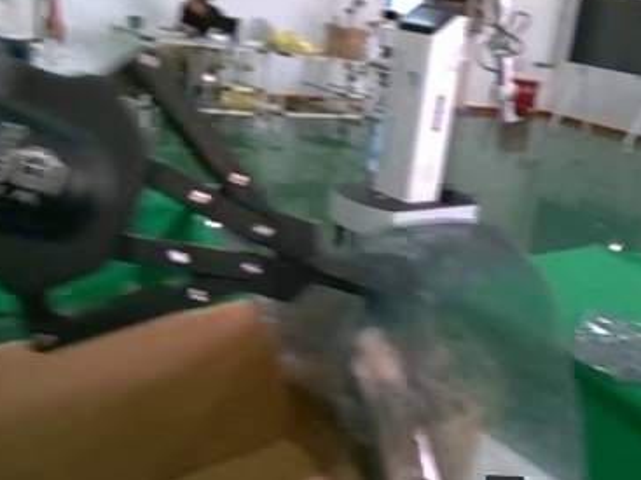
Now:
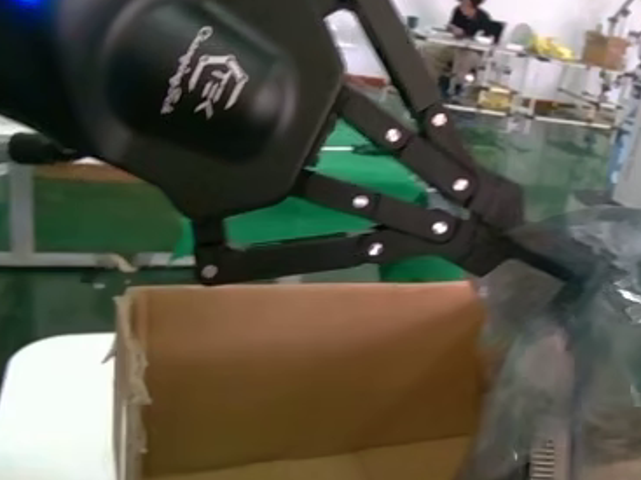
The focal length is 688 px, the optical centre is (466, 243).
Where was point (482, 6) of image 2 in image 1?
[213, 1]
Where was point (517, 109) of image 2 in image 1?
[266, 106]
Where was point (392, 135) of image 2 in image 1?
[196, 195]
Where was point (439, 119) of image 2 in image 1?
[237, 178]
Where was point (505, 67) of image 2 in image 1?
[246, 64]
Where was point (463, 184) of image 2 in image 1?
[265, 228]
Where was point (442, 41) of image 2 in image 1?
[173, 41]
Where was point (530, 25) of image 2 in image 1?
[266, 19]
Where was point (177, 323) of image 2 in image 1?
out of view
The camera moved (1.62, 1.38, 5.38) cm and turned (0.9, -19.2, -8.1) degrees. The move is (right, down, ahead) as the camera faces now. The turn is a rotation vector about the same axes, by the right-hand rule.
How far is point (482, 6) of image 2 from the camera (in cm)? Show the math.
Same point in image 1: (213, 1)
Lens distortion: small
With the camera's turn undone = (213, 1) rotated by (-0.9, 19.2, 8.1) degrees = (487, 10)
Disparity in x = 487 - 482 = 5 px, too small to triangulate
Depth by eye: about 573.8 cm
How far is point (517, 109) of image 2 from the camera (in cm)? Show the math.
Same point in image 1: (266, 106)
Lens distortion: small
With the camera's turn undone = (266, 106) rotated by (-0.9, 19.2, 8.1) degrees = (521, 112)
Disparity in x = 521 - 517 = 4 px, too small to triangulate
Depth by eye: about 571.4 cm
